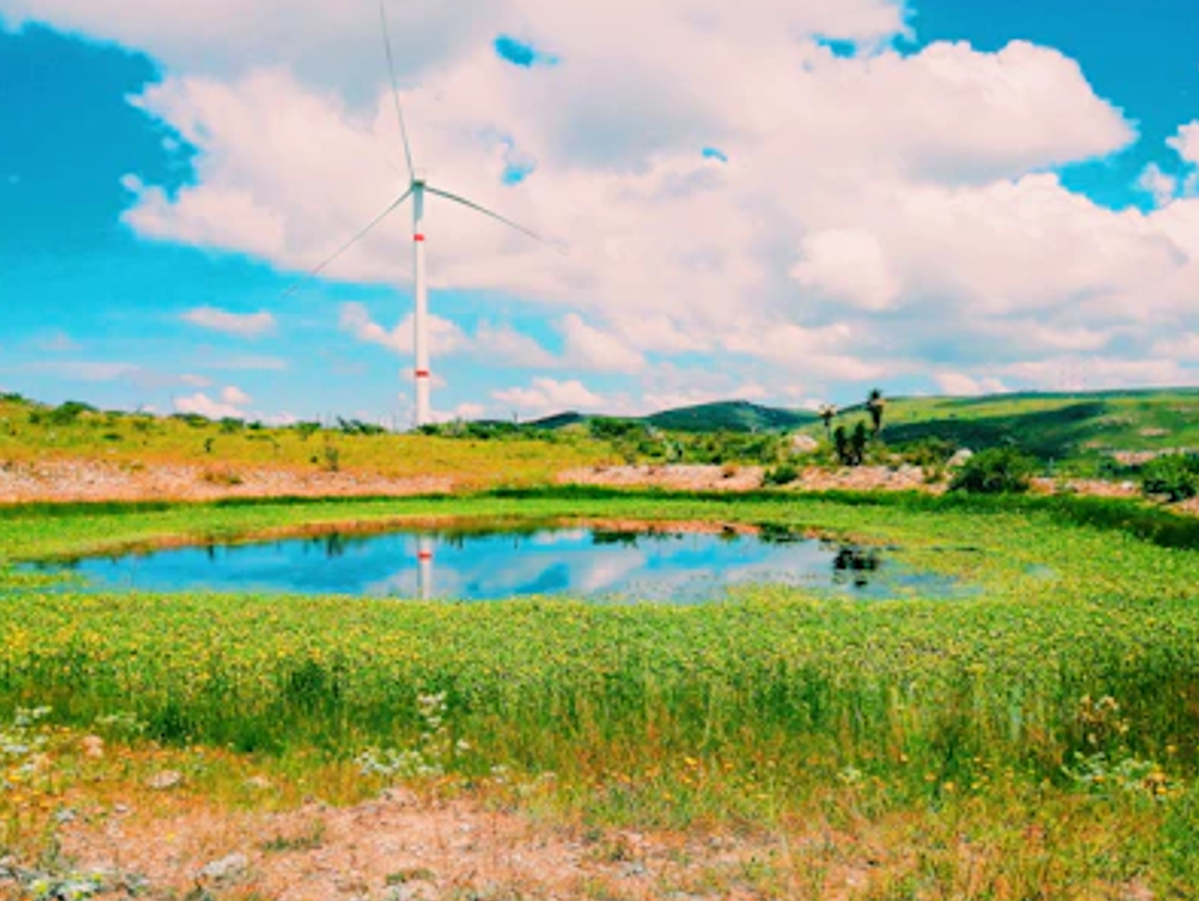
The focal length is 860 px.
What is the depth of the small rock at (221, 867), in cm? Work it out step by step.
Edges: (202, 874), (246, 858)
Actual size ≈ 30.8 cm
Apparent size = √((246 − 202)² + (874 − 858)²) = 47 px
Depth = focal length × actual size ÷ apparent size = 860 × 30.8 ÷ 47 = 563.6 cm
